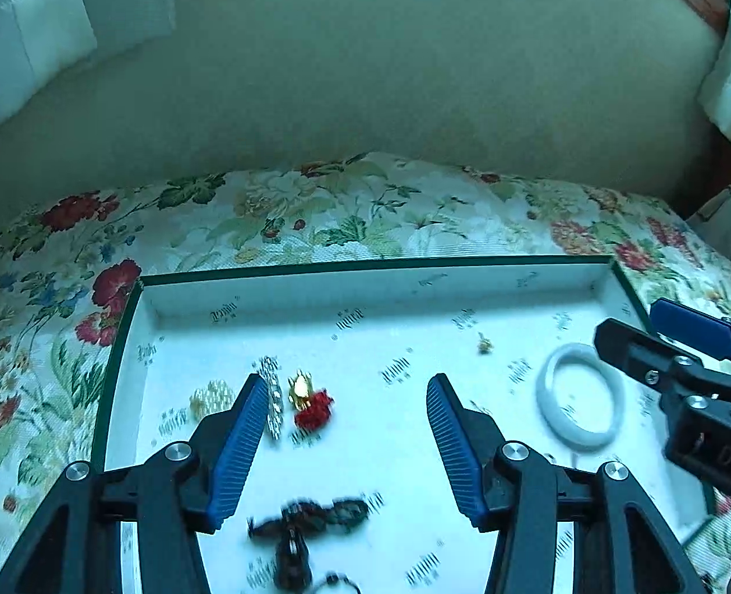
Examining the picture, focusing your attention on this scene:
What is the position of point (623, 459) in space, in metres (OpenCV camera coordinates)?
(0.163, 0.102, 0.164)

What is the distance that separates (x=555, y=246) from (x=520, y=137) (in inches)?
8.00

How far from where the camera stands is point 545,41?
1.017 ft

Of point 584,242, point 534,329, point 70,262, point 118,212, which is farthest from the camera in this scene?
point 584,242

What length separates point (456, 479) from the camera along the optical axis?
0.078 metres

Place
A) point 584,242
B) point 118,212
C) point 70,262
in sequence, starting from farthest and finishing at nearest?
point 584,242, point 118,212, point 70,262

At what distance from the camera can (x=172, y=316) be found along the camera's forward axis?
0.201m

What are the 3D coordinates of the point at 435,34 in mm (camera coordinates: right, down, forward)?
(79, -280, 304)

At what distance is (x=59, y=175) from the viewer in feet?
0.995

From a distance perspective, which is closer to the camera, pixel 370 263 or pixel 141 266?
pixel 370 263

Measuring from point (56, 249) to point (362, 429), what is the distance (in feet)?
1.117

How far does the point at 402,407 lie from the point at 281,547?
0.311 feet

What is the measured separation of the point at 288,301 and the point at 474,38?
0.350m

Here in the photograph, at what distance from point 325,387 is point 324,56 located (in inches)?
12.66

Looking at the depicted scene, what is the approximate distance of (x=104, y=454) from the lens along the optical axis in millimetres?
122

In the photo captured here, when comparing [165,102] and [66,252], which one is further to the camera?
[165,102]

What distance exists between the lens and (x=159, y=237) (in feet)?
0.906

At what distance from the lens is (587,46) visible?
310mm

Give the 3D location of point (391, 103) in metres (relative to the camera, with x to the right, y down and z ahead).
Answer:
(0.031, -0.218, 0.365)

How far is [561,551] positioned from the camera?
133 mm

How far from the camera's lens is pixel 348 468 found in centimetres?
16.1

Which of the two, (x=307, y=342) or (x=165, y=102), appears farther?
(x=165, y=102)

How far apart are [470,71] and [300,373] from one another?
0.374 meters
